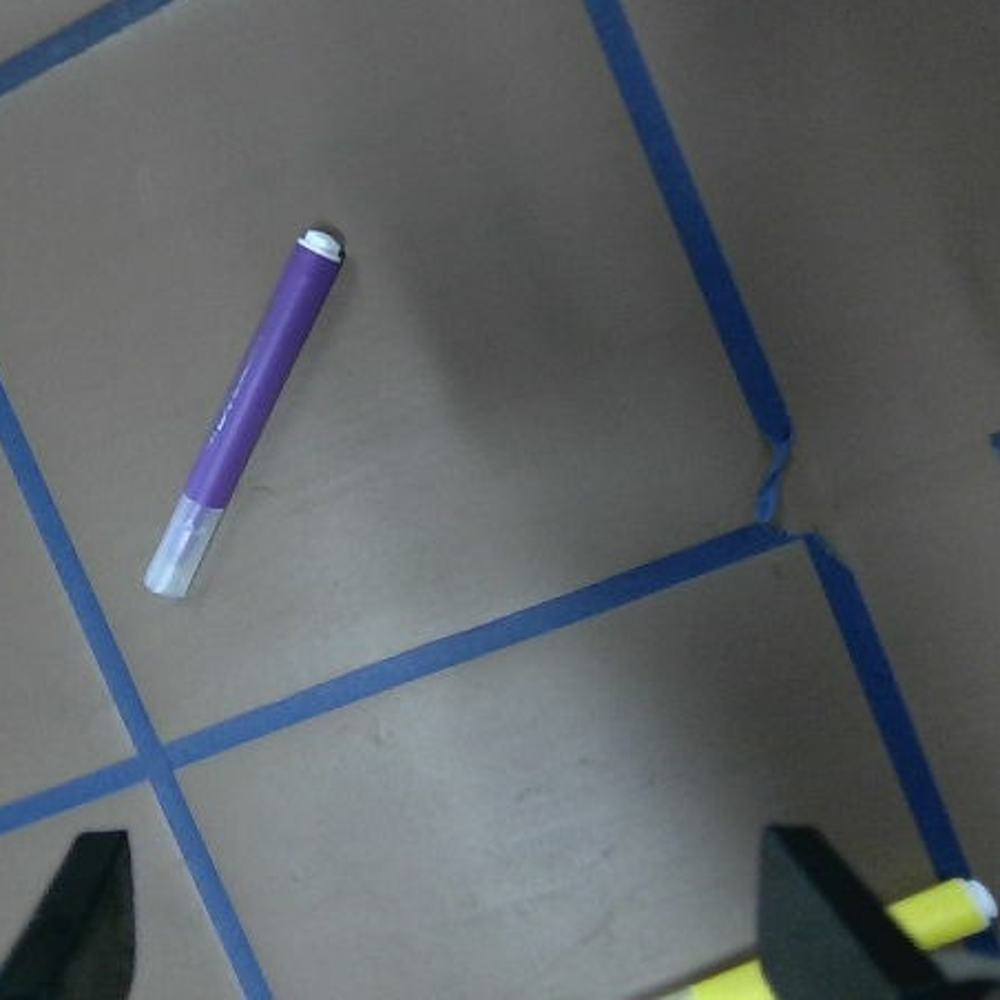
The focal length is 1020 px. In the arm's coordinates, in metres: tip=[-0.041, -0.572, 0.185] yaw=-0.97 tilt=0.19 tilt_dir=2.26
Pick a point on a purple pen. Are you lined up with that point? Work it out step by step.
Purple pen: pixel (308, 275)
Going straight down, the gripper lands at: (510, 578)
Offset right in the image ≈ -0.065 m
Offset up in the image ≈ 0.100 m
Image right, in the arm's axes = (cos(yaw), sin(yaw)) = (cos(-0.97), sin(-0.97)) = (0.565, -0.825)
Image up, in the arm's axes = (-sin(yaw), cos(yaw)) = (0.825, 0.565)
Move = offset right × image right + offset up × image up = -0.065 × (0.565, -0.825) + 0.100 × (0.825, 0.565) = (0.046, 0.110) m
Target = tip + move = (-0.041, -0.572) + (0.046, 0.110) = (0.005, -0.462) m
Distance to move = √(0.046² + 0.110²) = 0.119 m
Lined up (within 0.02 m)? 0.119 ≥ 0.02, so no
